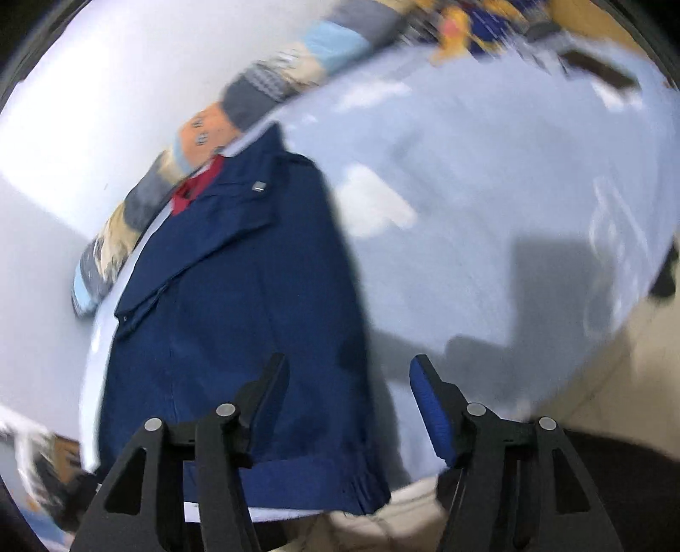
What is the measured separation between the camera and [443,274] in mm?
171

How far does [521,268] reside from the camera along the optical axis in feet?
0.473

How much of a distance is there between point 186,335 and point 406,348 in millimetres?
217

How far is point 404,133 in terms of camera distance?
0.262 metres

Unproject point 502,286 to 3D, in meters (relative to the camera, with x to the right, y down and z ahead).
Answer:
(0.100, -0.002, 0.147)

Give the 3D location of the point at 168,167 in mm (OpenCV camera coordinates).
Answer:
(-555, -381, 611)

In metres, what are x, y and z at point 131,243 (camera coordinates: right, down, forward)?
(-0.767, -0.165, 0.690)

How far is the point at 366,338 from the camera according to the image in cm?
17.5

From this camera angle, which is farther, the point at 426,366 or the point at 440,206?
the point at 440,206

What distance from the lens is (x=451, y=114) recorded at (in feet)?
0.805

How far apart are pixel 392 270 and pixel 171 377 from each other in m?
0.247

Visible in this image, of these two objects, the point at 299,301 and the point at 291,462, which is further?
the point at 299,301

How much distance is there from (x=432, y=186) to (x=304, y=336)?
16.5 centimetres

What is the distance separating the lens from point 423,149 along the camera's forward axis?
23.5cm

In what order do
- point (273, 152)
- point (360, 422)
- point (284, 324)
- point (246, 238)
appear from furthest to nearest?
point (273, 152), point (246, 238), point (284, 324), point (360, 422)

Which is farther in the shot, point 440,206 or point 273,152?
point 273,152

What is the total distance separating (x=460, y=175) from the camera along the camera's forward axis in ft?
0.656

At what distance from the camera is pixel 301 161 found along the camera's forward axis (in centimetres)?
28.4

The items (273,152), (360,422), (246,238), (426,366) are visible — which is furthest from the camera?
(273,152)

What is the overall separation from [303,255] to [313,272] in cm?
2.2

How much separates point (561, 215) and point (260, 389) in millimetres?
218

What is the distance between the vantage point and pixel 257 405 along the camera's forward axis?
7.7cm

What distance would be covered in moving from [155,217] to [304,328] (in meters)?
0.845
